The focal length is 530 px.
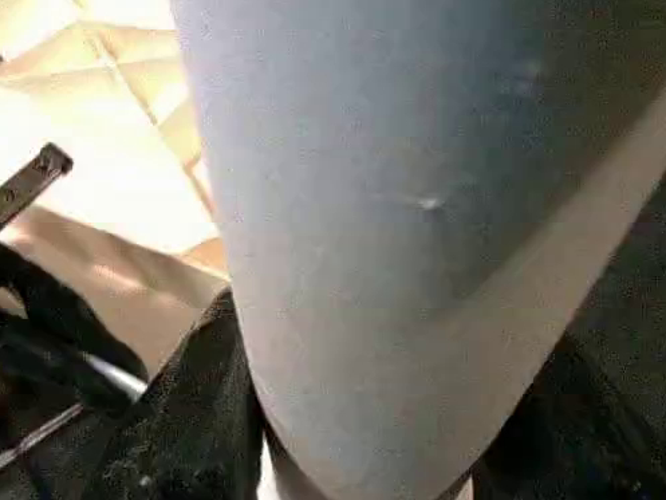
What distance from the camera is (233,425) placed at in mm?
67

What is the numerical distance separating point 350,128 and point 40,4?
605mm

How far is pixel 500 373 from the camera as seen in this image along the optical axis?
0.065 metres

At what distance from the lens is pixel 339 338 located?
0.059 metres

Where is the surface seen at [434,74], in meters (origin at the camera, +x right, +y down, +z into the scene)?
(0.007, -0.013, 0.039)

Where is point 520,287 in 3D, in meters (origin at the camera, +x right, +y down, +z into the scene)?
(0.019, 0.004, 0.053)

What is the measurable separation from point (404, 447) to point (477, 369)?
0.018m

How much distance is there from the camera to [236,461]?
6.6 centimetres

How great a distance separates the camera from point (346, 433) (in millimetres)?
71

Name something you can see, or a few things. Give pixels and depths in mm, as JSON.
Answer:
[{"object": "leg", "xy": [436, 213], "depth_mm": 46}]

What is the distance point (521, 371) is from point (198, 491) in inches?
1.67

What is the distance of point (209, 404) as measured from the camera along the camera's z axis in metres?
0.068

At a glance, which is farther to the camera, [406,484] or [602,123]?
[406,484]

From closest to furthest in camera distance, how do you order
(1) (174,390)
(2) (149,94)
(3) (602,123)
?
(3) (602,123), (1) (174,390), (2) (149,94)

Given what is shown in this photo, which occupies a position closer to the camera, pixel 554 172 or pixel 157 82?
pixel 554 172

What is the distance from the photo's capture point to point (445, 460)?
3.01 inches

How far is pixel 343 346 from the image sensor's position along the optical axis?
0.060 meters
